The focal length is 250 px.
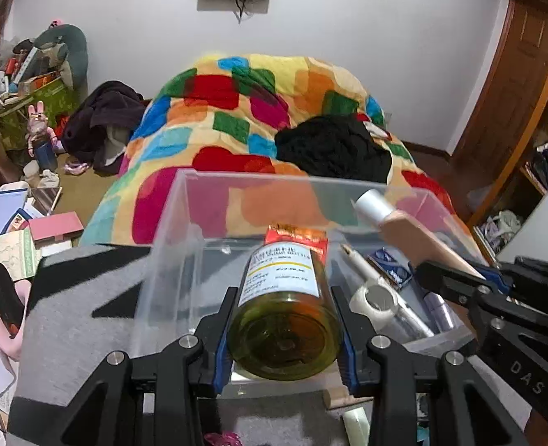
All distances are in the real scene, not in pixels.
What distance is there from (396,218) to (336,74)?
2.605 feet

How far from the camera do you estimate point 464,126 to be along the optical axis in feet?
5.716

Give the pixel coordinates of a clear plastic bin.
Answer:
(171, 227)

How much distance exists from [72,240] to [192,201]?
20.55 inches

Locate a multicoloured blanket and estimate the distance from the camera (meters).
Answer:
(244, 120), 0.644 meters

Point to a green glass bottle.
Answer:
(283, 314)

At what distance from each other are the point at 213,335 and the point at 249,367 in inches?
0.78

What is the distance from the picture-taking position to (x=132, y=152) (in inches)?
22.81

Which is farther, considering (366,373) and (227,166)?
(227,166)

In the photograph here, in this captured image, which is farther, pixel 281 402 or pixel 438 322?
pixel 438 322

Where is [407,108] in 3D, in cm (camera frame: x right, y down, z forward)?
(109.0, -95.4, 172.6)

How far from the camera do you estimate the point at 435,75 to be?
146.7cm

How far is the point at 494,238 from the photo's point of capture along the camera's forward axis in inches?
41.62

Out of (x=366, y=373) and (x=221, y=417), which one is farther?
(x=221, y=417)

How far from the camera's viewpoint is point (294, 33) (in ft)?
4.111

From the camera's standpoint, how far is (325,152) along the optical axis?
597 millimetres

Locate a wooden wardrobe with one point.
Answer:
(532, 100)

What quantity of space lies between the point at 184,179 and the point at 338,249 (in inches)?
6.55

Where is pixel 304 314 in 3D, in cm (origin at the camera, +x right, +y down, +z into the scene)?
(0.9, 2.8, 7.4)

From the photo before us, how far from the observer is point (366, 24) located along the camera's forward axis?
47.14 inches

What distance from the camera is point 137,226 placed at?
0.330 m
